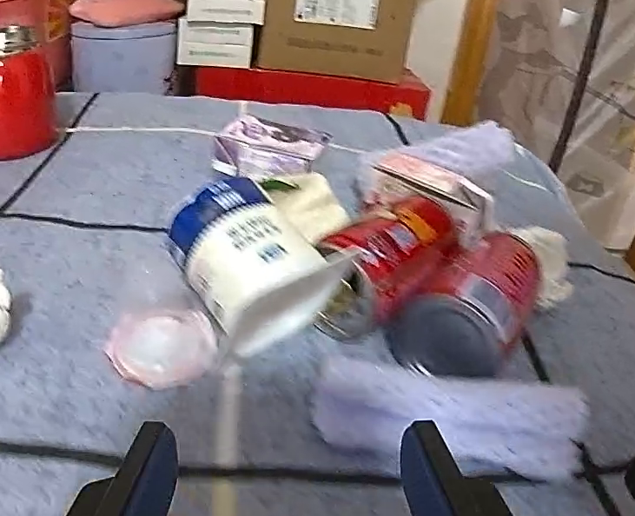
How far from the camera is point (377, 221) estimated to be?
26.0 cm

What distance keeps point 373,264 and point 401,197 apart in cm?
8.9

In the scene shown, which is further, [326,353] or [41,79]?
[41,79]

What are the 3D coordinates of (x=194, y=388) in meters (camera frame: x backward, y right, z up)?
(-0.212, -0.051, -0.054)

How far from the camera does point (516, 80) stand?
1.299 metres

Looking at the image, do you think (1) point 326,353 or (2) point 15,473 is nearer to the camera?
(2) point 15,473

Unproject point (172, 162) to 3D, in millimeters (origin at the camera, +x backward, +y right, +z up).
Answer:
(-392, -109, 74)

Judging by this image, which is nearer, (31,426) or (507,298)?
(31,426)

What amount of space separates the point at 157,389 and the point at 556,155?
147.2 centimetres

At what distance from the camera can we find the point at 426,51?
0.997m

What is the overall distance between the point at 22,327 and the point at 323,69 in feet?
2.387

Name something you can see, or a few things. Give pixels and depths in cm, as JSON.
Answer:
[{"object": "red jar", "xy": [9, 95], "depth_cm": 35.3}]

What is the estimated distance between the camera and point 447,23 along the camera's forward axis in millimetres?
967

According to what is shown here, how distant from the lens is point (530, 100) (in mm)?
1329

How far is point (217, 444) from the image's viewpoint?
7.47 inches

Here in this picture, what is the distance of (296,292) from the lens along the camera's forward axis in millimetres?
219

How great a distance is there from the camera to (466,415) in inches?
7.57

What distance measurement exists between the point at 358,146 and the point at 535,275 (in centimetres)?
25.6
